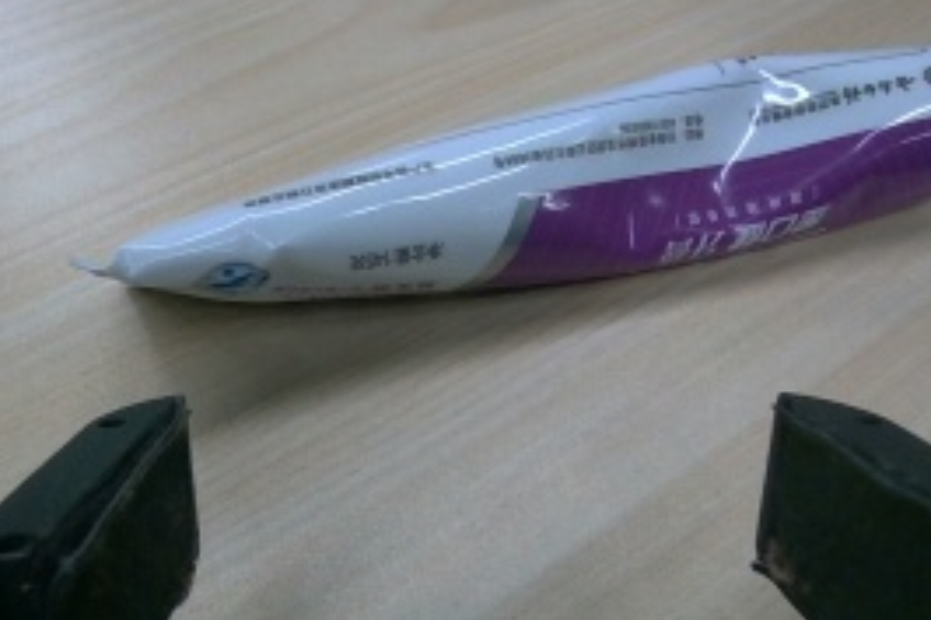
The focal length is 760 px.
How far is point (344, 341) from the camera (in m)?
0.150
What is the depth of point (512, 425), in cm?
14.0
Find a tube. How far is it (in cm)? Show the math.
Location: (705, 162)
Opposite edges: (567, 103), (609, 273)
Size in pixels = sqrt((609 - 567)^2 + (273 - 103)^2) = 175 px
Real size: about 3.3 cm
Distance from the camera = focal length * real size / size in pixels = 760 * 3.3 / 175 = 14.3 cm
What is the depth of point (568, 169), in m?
0.139
